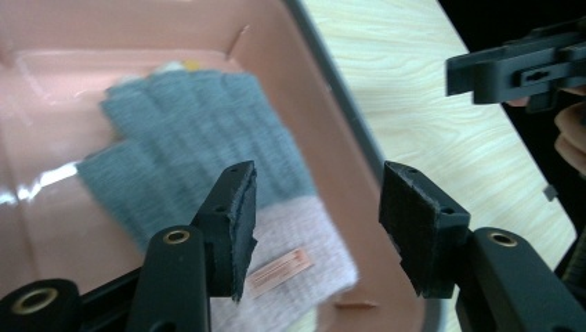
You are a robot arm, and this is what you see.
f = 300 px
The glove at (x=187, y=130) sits 164 mm from the camera.
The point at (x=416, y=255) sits 79 mm from the camera.
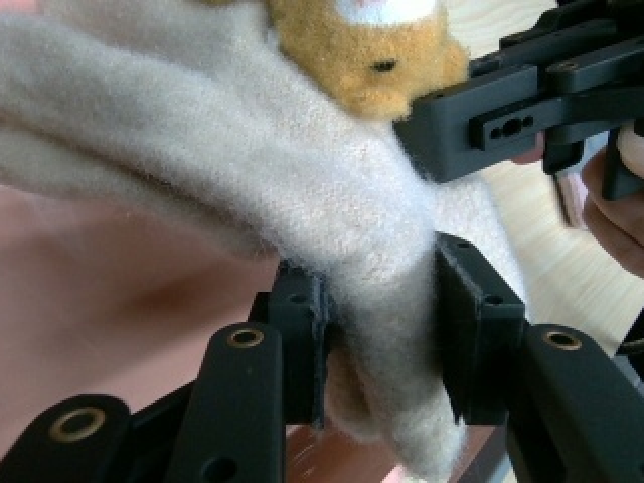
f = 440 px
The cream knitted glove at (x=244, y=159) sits 84 mm from the camera.
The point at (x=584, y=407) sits 51 mm from the camera.
